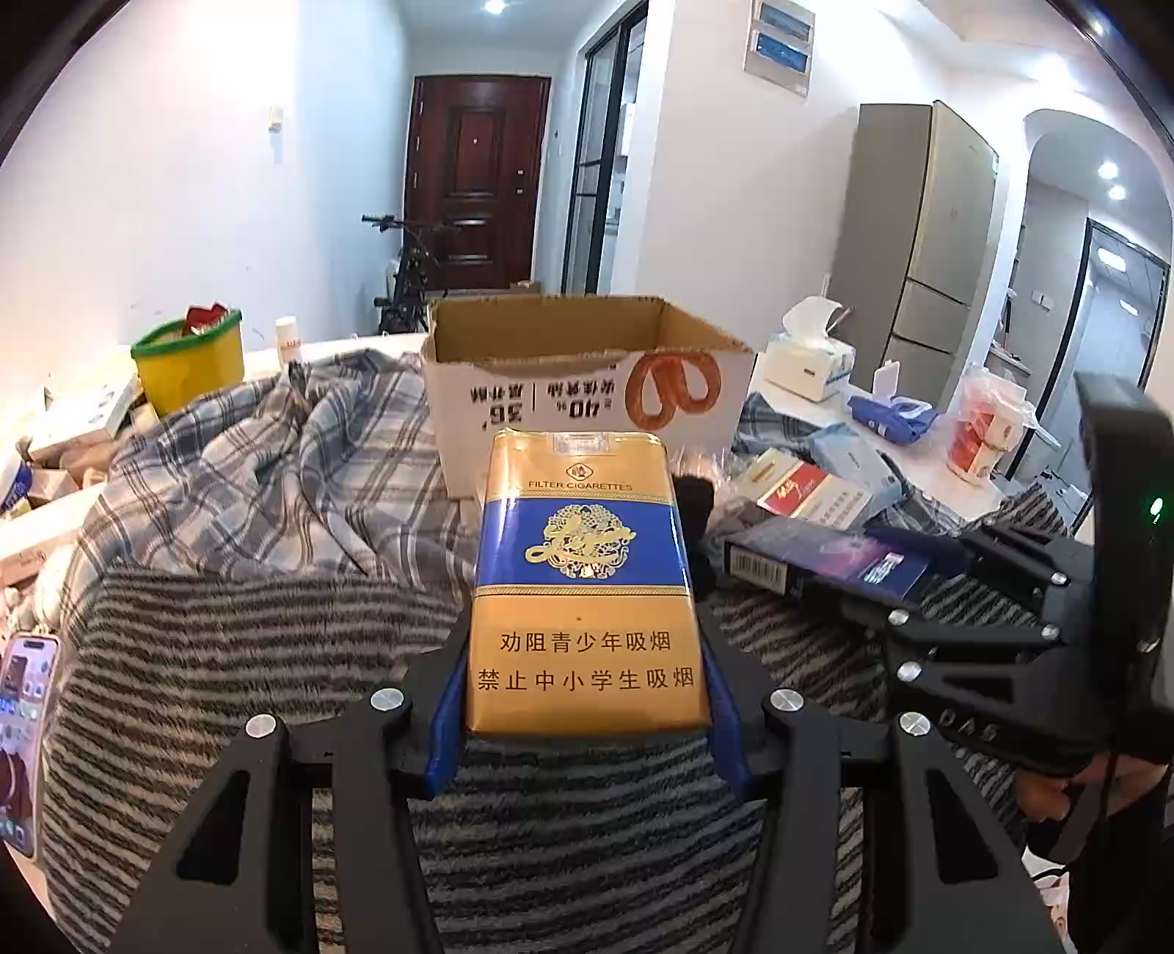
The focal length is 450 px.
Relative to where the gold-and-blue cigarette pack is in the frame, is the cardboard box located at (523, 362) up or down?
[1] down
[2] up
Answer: [2]
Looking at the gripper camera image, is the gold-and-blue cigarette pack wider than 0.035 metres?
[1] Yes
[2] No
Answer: [1]
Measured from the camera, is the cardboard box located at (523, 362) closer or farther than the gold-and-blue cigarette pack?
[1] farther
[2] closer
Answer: [1]
